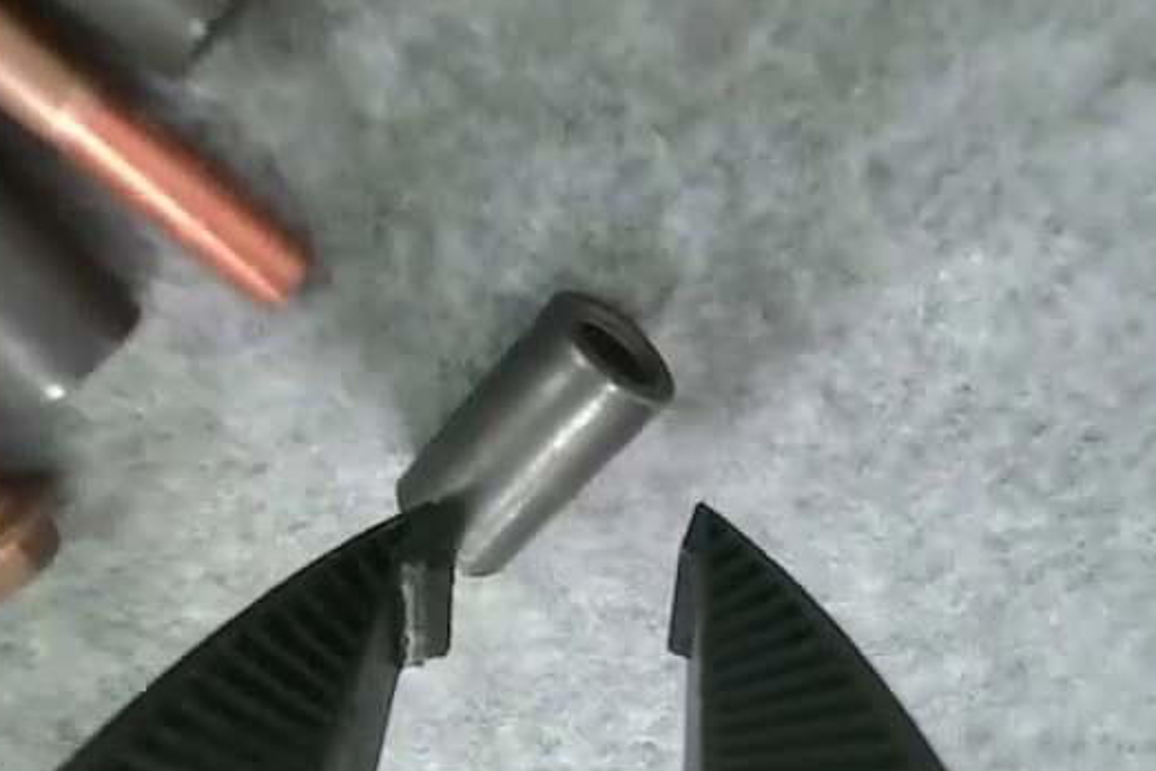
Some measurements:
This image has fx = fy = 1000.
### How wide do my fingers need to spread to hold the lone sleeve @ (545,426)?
~1.8 cm

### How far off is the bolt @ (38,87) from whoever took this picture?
~9.6 cm

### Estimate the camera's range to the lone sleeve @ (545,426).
~11.2 cm

